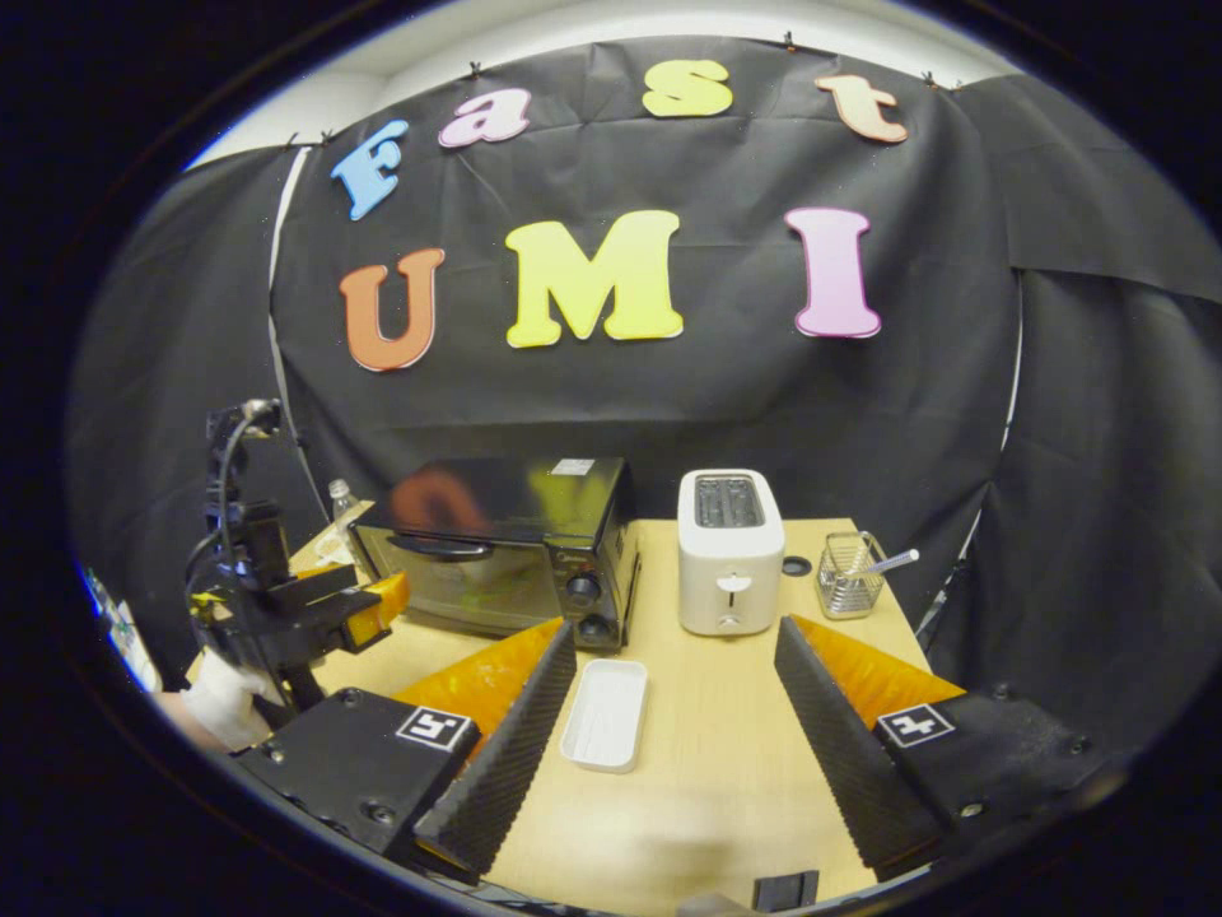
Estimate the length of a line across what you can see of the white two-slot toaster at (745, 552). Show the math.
True size ~ 11.5 cm
Edges: (679, 552), (783, 552)
Size in pixels = 783 - 679 = 104 px
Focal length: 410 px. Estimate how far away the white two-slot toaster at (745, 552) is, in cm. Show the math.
Depth = focal length * true size / size in pixels = 410 * 11.5 / 104 = 45.3 cm
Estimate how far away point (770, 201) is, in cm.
60.9
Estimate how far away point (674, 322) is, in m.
0.740
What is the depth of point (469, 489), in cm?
49.6
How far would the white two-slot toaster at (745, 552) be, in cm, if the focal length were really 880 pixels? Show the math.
Depth = focal length * true size / size in pixels = 880 * 11.5 / 104 = 97.3 cm
